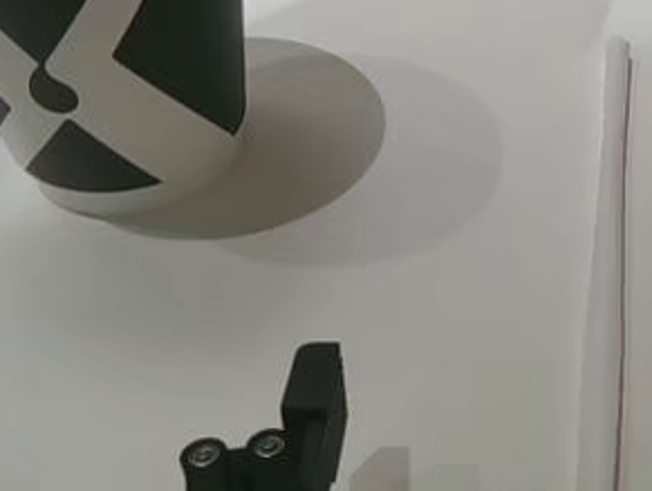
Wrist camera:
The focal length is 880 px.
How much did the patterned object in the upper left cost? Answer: The photo doesn't show its price, so I can't tell.
Let me know the depth of the point @ 612,272. Report lengths in inches. Answer in a sentence. Answer: The z-distance from the camera to the point @ 612,272 is 9.0 inches.
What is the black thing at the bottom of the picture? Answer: Part of a gripper
Tell me how far into the scene the point at 507,346 sits, measured from the camera. Report lengths in inches. Answer in a sentence. Answer: The camera sees the point at 507,346 at a depth of 8.5 inches.
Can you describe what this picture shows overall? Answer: A rounded object with a bold black and white pattern stands on a plain pale surface, casting two overlapping shadows to its right. A black gripper part with two round fasteners reaches in from the bottom edge. A long pale strip or raised edge runs down the right side.
